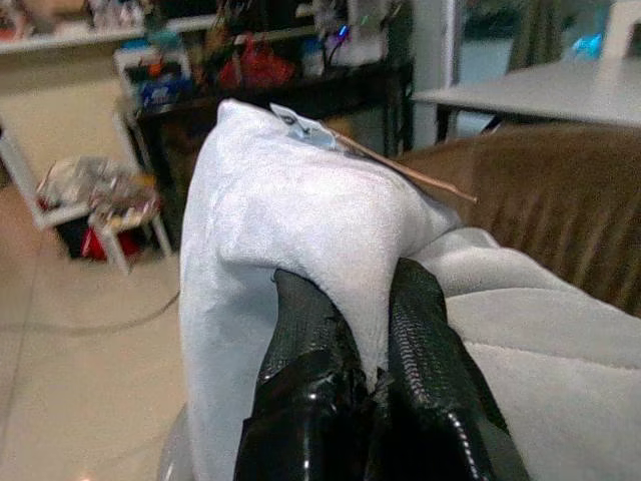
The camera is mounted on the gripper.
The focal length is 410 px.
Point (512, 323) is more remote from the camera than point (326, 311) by 2.7 cm.
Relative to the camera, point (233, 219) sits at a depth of 10.3 cm.
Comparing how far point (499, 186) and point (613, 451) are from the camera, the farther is point (499, 186).
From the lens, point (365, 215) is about 8.0 cm away.
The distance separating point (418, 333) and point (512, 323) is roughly 4.2 cm.
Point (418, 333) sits 6.3 cm from the camera.
